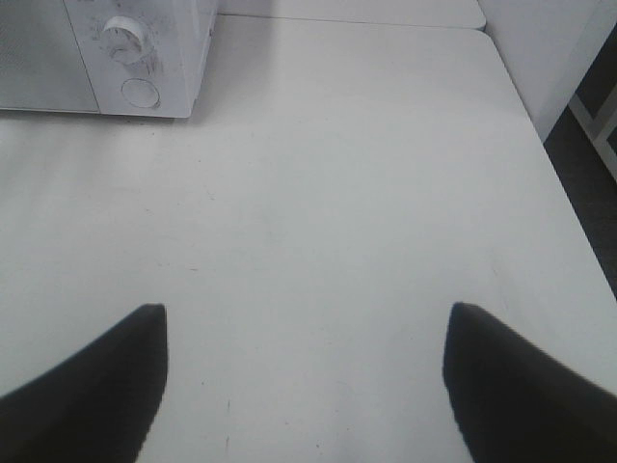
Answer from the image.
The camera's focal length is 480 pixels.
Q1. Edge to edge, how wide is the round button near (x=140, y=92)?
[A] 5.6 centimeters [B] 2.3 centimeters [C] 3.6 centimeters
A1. [C]

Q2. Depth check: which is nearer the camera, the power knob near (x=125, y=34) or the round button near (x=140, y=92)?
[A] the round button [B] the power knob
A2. [B]

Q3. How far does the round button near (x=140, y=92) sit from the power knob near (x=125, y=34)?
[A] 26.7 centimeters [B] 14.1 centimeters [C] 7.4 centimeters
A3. [C]

